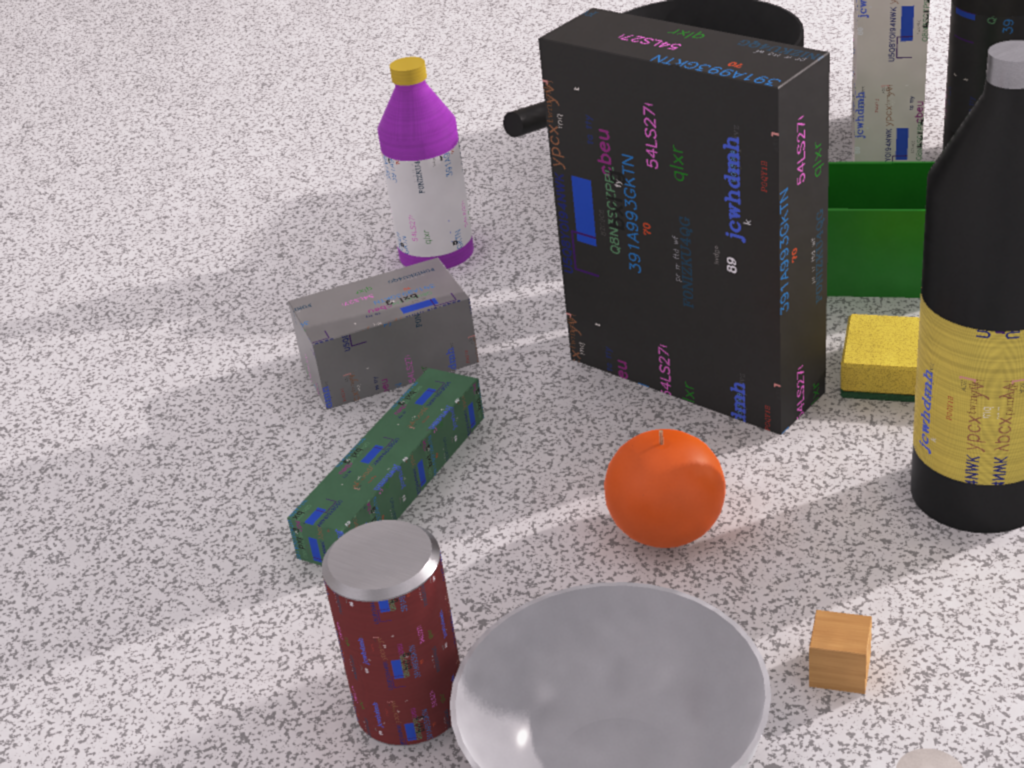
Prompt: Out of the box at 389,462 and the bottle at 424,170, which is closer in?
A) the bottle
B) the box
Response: B

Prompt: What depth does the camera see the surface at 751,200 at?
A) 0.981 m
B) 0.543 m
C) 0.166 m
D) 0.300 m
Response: A

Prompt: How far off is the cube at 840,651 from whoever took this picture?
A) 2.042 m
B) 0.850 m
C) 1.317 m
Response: B

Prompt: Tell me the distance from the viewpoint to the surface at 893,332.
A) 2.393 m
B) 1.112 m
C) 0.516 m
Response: B

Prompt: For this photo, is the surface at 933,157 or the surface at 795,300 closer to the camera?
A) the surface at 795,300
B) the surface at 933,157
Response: A

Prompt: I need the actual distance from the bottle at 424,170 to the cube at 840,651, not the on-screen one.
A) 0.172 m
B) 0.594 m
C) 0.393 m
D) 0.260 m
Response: B

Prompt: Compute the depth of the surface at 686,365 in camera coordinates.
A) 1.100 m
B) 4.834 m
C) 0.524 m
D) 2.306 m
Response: A

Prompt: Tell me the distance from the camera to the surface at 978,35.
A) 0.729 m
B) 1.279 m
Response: B

